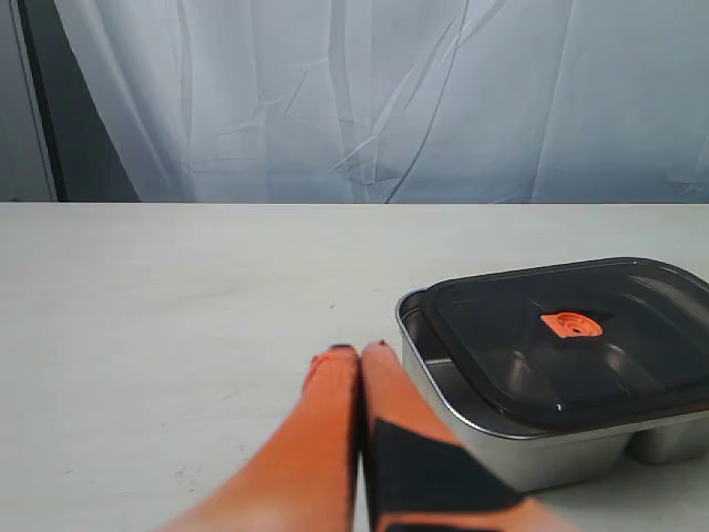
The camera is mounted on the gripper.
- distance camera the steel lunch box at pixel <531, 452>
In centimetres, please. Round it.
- It's roughly 30 cm from the lens.
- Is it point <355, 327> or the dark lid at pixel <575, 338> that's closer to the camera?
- That's the dark lid at pixel <575, 338>.
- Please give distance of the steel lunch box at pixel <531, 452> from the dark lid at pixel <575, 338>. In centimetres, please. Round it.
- Roughly 8 cm.
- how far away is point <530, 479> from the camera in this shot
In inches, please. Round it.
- Maybe 12 in.
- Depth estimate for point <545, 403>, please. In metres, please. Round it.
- I'd estimate 0.29 m.
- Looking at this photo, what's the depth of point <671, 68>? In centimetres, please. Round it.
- Roughly 70 cm.
